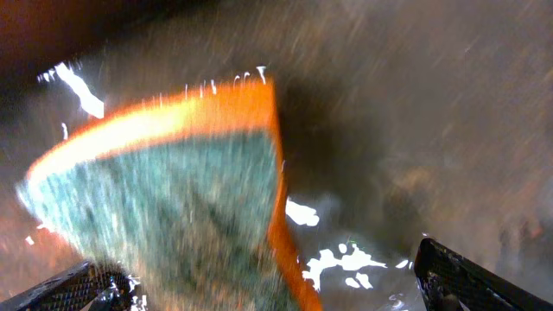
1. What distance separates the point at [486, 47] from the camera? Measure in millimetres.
About 79mm
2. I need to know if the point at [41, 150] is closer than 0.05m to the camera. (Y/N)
N
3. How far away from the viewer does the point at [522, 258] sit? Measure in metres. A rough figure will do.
About 0.11m
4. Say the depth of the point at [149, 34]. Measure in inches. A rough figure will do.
About 3in
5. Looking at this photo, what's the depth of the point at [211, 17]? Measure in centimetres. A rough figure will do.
About 7cm
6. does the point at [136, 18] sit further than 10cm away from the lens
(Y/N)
N
